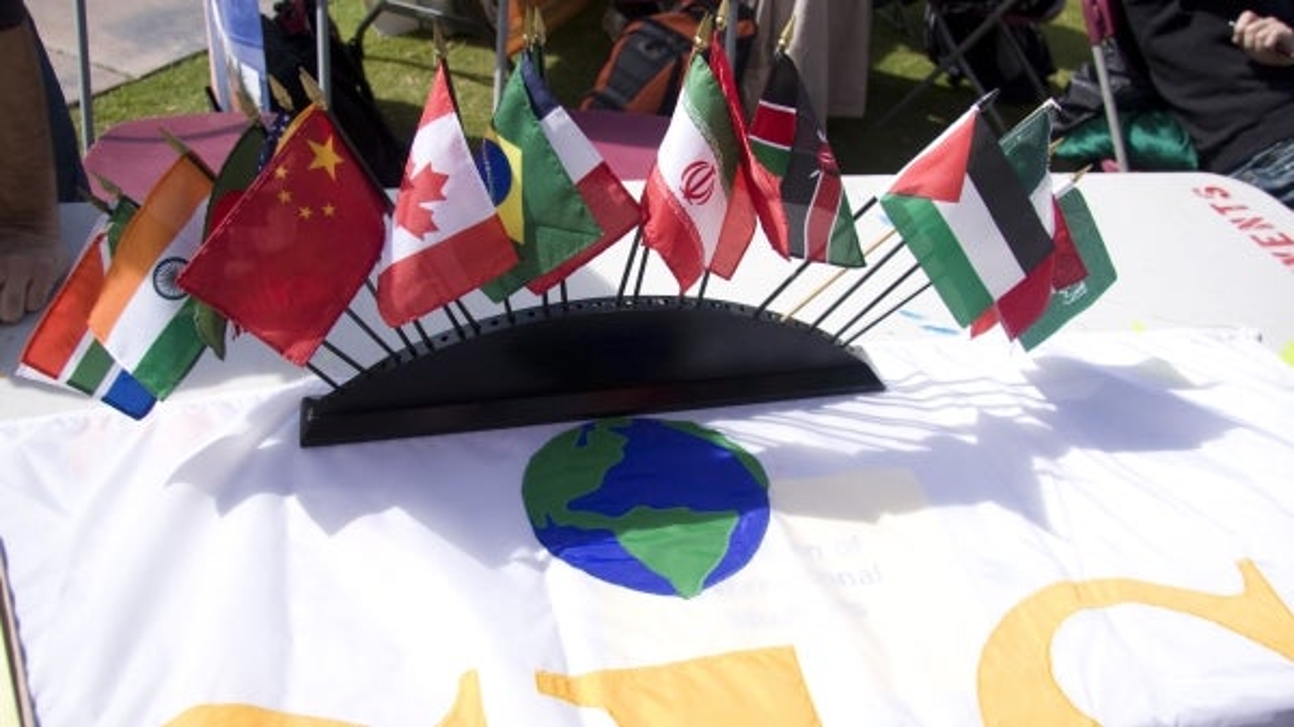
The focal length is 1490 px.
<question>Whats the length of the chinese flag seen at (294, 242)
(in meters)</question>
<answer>0.137</answer>
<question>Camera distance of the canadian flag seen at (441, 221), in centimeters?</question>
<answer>95.1</answer>
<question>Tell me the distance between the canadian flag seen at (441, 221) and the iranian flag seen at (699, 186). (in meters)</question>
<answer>0.177</answer>
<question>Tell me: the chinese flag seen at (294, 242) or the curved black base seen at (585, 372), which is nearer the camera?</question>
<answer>chinese flag</answer>
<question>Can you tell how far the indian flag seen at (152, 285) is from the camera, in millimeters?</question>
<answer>985</answer>
